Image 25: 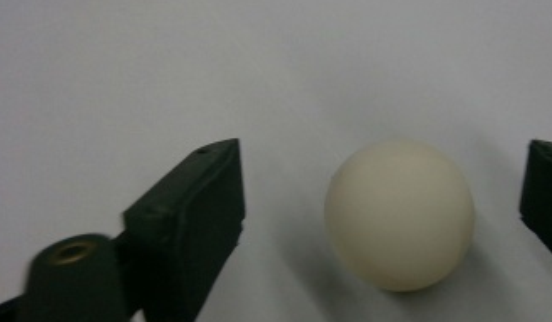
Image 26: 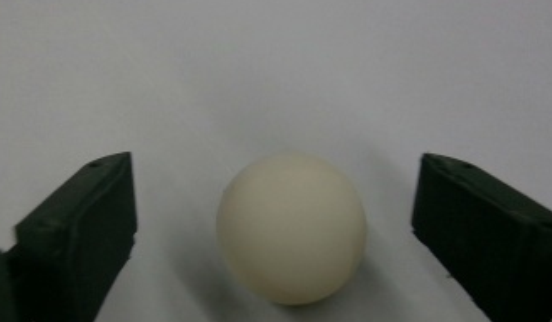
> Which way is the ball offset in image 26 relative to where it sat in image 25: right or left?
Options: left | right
left
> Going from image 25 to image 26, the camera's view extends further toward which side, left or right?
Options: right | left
right
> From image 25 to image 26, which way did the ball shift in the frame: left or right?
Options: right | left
left
